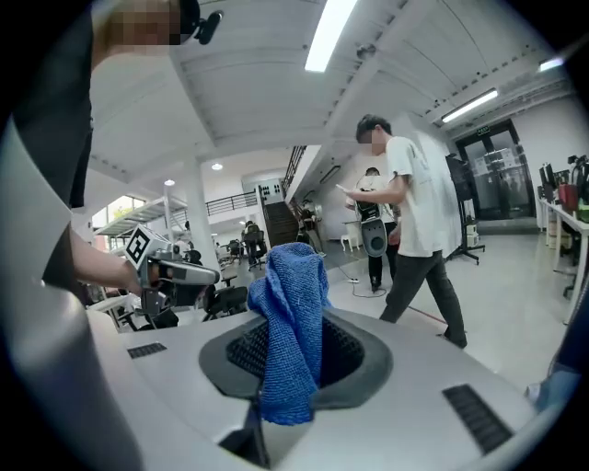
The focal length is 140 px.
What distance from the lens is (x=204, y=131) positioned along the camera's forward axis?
1.465 metres

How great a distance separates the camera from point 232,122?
1693 mm

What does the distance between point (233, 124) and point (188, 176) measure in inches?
43.81

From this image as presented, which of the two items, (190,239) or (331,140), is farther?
(331,140)

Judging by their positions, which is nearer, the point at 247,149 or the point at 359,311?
the point at 359,311

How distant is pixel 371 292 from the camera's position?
6.048ft

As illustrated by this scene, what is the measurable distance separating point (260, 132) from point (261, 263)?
131.73 inches

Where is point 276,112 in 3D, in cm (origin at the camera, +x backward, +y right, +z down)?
(-173.7, -34.0, -197.3)

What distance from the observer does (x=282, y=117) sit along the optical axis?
1.861 m

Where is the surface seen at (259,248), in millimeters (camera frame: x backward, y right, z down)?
(-3846, -1108, 314)

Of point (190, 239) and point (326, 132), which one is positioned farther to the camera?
point (326, 132)

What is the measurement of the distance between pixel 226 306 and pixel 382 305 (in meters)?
1.905

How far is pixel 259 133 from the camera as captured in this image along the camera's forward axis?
2.068 m

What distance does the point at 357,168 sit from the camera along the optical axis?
358.6cm

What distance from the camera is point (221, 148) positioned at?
6.378 feet

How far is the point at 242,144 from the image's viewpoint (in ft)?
6.641

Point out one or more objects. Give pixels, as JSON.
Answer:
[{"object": "blue cloth", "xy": [289, 322]}]

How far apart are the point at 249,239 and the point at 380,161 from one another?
387.2 cm
